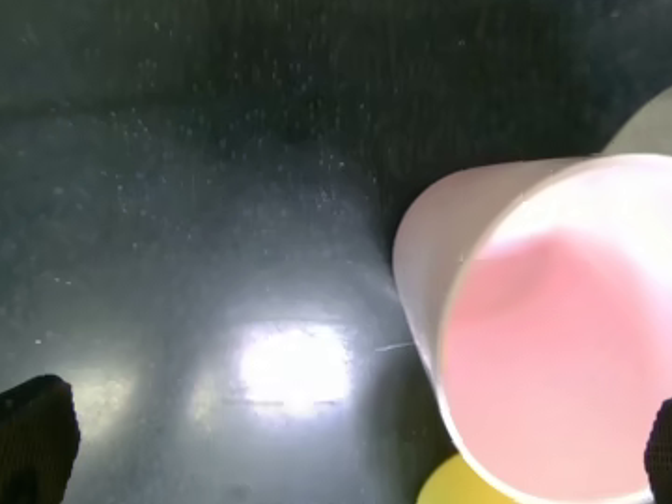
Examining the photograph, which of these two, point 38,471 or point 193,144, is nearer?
point 38,471

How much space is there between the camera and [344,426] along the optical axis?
0.204 metres

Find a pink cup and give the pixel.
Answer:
(596, 323)

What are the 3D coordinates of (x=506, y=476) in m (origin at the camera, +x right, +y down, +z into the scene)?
(0.037, 0.049, 0.133)

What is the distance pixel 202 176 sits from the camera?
0.182m

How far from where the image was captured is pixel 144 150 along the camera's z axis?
0.177 m

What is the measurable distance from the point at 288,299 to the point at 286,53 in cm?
7.6

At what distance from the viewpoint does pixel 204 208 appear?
0.183m

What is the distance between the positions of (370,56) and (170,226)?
0.080 metres

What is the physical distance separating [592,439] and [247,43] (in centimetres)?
14.2

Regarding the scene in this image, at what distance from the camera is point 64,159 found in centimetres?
17.3

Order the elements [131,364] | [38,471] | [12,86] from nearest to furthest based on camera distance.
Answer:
[38,471] → [12,86] → [131,364]

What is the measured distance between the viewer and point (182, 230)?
0.183 metres

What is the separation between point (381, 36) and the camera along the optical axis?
18.4cm

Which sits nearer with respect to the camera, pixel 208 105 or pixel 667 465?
pixel 667 465

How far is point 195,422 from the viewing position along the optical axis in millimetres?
195

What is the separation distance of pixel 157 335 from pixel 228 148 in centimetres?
6.2

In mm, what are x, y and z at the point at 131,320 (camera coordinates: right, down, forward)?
(-63, 21, 186)
